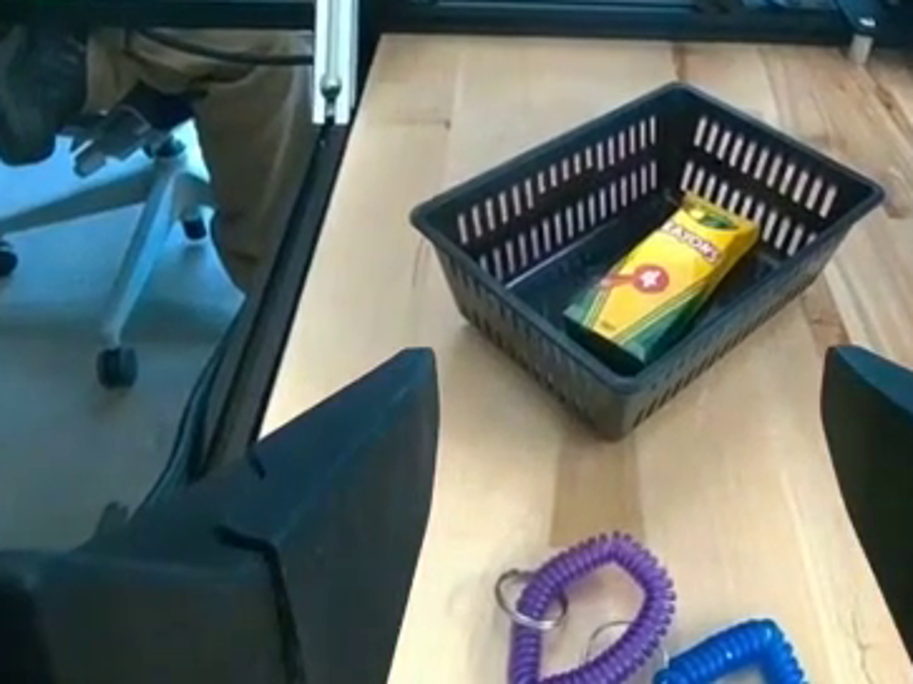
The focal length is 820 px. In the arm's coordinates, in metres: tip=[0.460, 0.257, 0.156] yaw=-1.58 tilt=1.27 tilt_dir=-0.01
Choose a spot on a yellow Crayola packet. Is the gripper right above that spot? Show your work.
Yellow Crayola packet: at (630, 315)
Spot straight below the gripper: below the image
Gap right in the image ≈ 0.011 m
Gap up in the image ≈ 0.159 m
Image right, in the arm's axes = (cos(yaw), sin(yaw)) = (cos(-1.58), sin(-1.58)) = (-0.009, -1.000)
Image up, in the arm's axes = (-sin(yaw), cos(yaw)) = (1.000, -0.009)
Move = gap right × image right + gap up × image up = 0.011 × (-0.009, -1.000) + 0.159 × (1.000, -0.009) = (0.159, -0.012) m
Target = tip + move = (0.460, 0.257) + (0.159, -0.012) = (0.619, 0.245) m
Length of the move = √(0.159² + (-0.012)²) = 0.159 m
Lined up (within 0.02 m)? 0.159 ≥ 0.02, so no
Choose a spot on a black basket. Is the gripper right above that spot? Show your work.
Black basket: at (534, 227)
Spot straight below the gripper: below the image
Gap right in the image ≈ -0.028 m
Gap up in the image ≈ 0.199 m
Image right, in the arm's axes = (cos(yaw), sin(yaw)) = (cos(-1.58), sin(-1.58)) = (-0.009, -1.000)
Image up, in the arm's axes = (-sin(yaw), cos(yaw)) = (1.000, -0.009)
Move = gap right × image right + gap up × image up = -0.028 × (-0.009, -1.000) + 0.199 × (1.000, -0.009) = (0.199, 0.026) m
Target = tip + move = (0.460, 0.257) + (0.199, 0.026) = (0.659, 0.283) m
Length of the move = √(0.199² + 0.026²) = 0.201 m
Lined up (within 0.02 m)? 0.201 ≥ 0.02, so no
